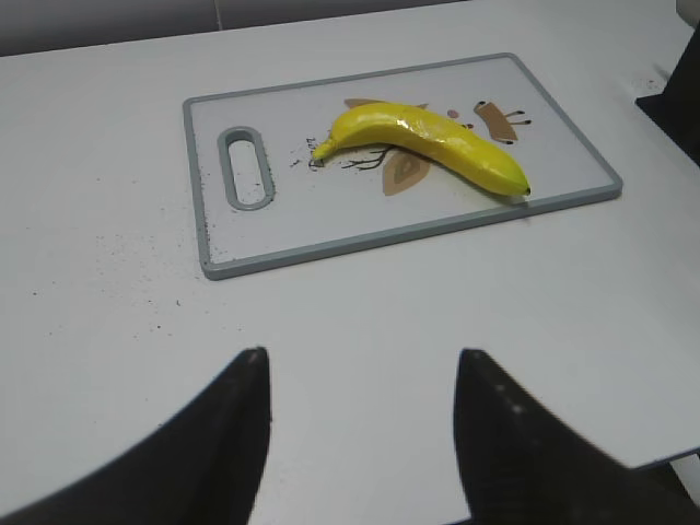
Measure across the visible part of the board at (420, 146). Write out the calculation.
True size ≈ 35.8 cm
Edge pixels: (194, 191), (567, 117)
Apparent size = √((567 - 194)² + (191 - 117)²) = 380 px
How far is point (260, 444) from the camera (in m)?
0.11
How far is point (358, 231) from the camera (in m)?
0.44
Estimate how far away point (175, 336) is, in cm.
38.6
